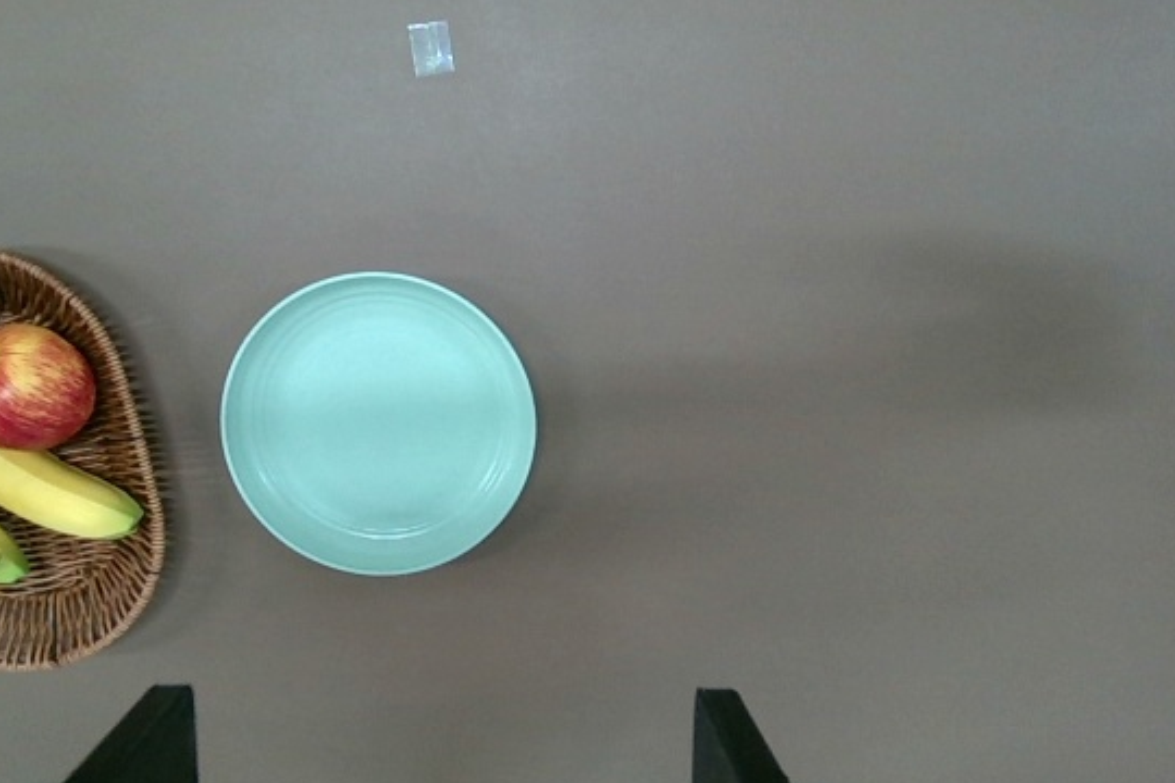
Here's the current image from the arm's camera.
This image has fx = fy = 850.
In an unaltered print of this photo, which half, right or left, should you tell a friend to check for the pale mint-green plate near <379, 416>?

left

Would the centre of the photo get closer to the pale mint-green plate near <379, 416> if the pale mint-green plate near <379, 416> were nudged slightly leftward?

no

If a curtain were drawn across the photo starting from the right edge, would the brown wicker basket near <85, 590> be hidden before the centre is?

no

